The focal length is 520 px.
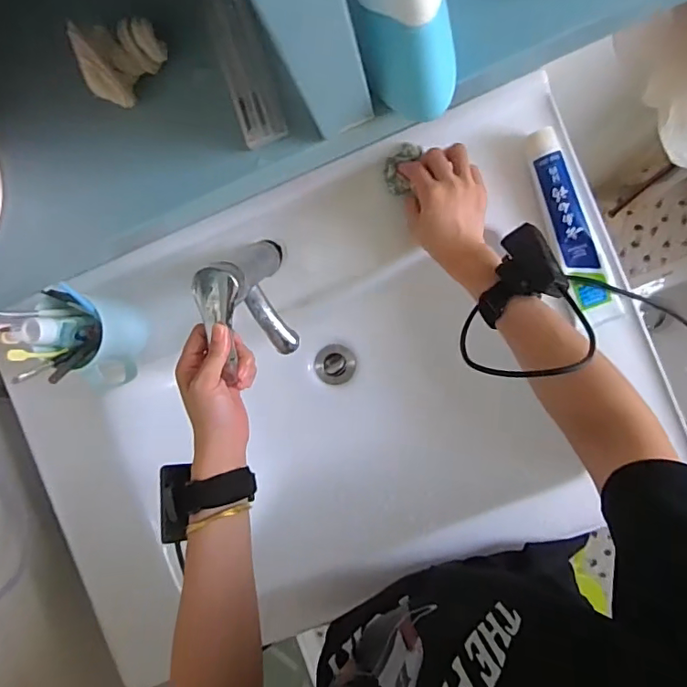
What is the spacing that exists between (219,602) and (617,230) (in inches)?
50.49

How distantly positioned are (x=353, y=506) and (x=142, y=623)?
0.289 metres

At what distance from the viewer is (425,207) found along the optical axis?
511 mm

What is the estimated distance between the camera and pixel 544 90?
54.0cm

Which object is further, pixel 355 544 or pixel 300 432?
pixel 300 432

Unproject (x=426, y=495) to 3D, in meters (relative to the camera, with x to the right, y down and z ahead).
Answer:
(0.104, 0.191, 0.637)

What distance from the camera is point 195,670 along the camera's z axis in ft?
1.319

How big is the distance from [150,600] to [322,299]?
0.426 metres

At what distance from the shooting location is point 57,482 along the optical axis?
629 millimetres

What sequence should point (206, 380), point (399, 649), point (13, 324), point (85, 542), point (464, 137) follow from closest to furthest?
point (399, 649), point (206, 380), point (13, 324), point (464, 137), point (85, 542)

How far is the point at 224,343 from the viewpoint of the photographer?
46.3 cm

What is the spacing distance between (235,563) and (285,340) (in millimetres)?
214

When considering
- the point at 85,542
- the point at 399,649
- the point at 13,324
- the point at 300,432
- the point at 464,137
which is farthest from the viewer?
the point at 300,432

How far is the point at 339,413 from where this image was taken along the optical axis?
73.4 cm

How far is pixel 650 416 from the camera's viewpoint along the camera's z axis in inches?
14.74

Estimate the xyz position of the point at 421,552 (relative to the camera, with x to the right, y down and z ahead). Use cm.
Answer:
(9.3, 24.9, 60.5)

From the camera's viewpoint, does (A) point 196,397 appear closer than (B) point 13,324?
Yes

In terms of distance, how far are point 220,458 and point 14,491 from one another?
37.7 cm

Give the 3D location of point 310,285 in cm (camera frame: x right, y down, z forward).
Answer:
(-3.8, -6.7, 60.5)

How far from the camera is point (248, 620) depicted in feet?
1.413

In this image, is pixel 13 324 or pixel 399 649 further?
pixel 13 324

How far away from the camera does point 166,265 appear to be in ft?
1.974

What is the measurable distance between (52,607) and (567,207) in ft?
2.381
